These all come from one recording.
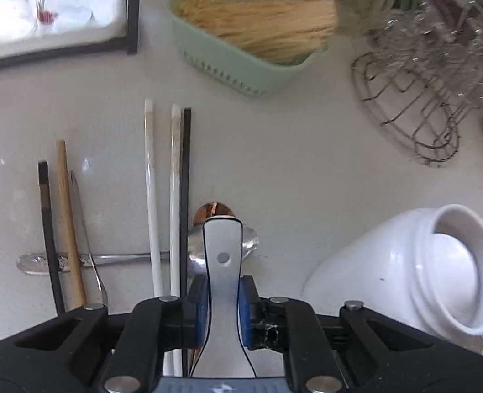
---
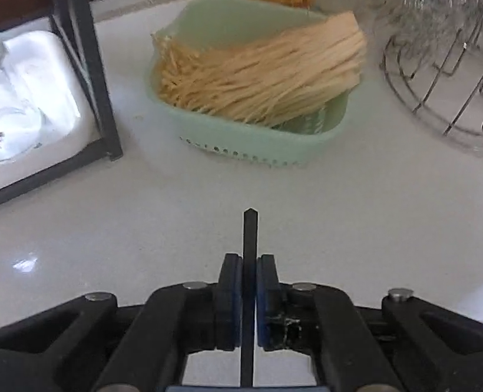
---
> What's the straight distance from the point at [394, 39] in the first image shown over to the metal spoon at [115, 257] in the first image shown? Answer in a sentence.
I get 328mm.
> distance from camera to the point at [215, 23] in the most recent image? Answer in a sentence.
It's about 327mm away.
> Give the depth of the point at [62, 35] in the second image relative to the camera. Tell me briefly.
Estimated at 346mm.
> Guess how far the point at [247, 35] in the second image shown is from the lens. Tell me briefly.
Looks like 335mm.
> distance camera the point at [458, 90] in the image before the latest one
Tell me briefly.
Roughly 358mm.
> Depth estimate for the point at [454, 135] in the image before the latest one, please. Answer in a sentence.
That's 384mm.
